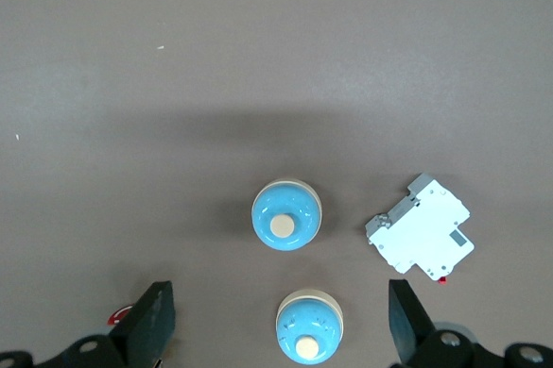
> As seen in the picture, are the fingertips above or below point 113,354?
The fingertips appear above point 113,354 in the picture.
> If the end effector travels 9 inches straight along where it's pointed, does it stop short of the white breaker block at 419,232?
No
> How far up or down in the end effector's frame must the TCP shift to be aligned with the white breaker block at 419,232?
Shift 0.8 inches down.
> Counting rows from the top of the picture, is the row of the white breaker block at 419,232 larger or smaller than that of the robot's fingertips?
The row number is smaller for the white breaker block at 419,232.
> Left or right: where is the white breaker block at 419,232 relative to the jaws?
Pretty sure it's right.
